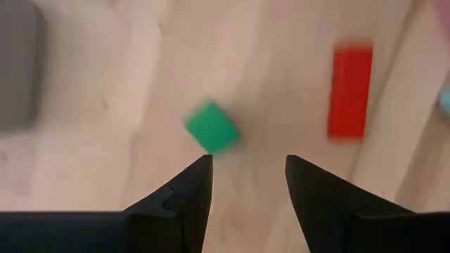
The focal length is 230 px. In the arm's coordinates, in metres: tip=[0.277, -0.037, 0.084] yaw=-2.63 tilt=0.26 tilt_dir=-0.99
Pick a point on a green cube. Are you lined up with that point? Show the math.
Green cube: pixel (211, 126)
Going straight down, the gripper lands at: (240, 141)
Gap right in the image ≈ -0.023 m
Gap up in the image ≈ 0.015 m
Image right, in the arm's axes = (cos(yaw), sin(yaw)) = (cos(-2.63), sin(-2.63)) = (-0.872, -0.490)
Image up, in the arm's axes = (-sin(yaw), cos(yaw)) = (0.490, -0.872)
Move = gap right × image right + gap up × image up = -0.023 × (-0.872, -0.490) + 0.015 × (0.490, -0.872) = (0.027, -0.002) m
Goal = tip + move = (0.277, -0.037) + (0.027, -0.002) = (0.304, -0.039) m
Length of the move = √(0.027² + (-0.002)²) = 0.027 m
Lined up (within 0.02 m)? 0.027 ≥ 0.02, so no
